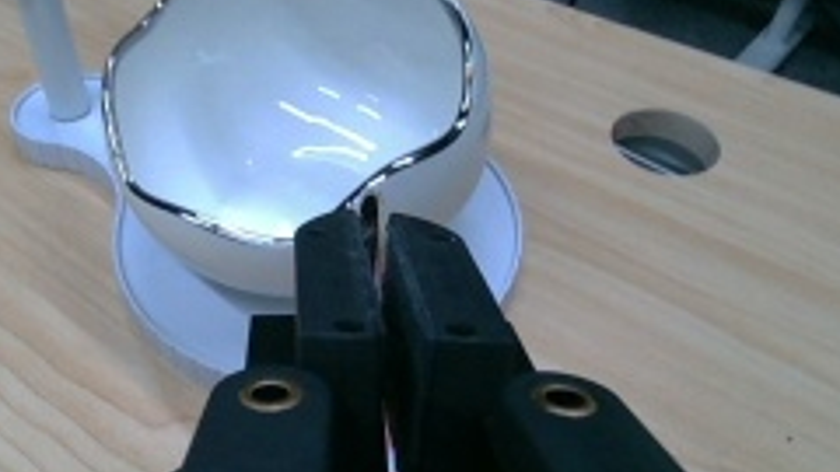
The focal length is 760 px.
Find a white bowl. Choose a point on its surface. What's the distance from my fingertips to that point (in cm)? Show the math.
Where the fingertips would meet: at (370, 295), depth ≈ 11.2 cm
White bowl: at (292, 85), depth ≈ 25.1 cm
Forward = object depth - fingertip depth = 25.1 - 11.2 = 13.9 cm
Right of the fingertips ≈ -1.5 cm
Down from the fingertips ≈ -6.1 cm
Straight-line distance = √(forward² + right² + down²) = √(13.9² + (-1.5)² + (-6.1)²) = 15.3 cm
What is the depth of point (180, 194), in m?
0.248
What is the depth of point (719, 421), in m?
0.263
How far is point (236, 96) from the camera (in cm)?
25.5
